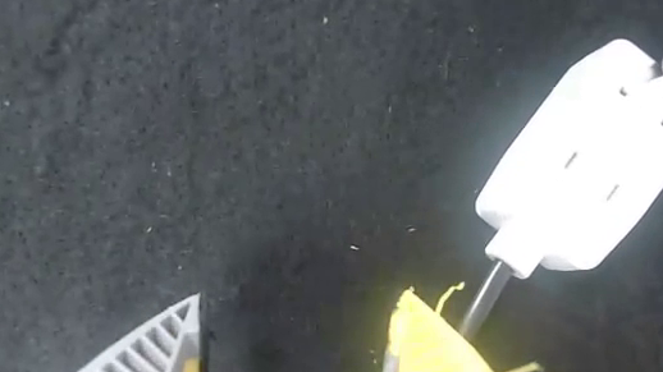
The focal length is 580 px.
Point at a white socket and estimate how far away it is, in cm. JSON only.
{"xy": [585, 171], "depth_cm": 13.1}
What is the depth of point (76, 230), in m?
0.145
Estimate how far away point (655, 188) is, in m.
0.130
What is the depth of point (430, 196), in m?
0.149
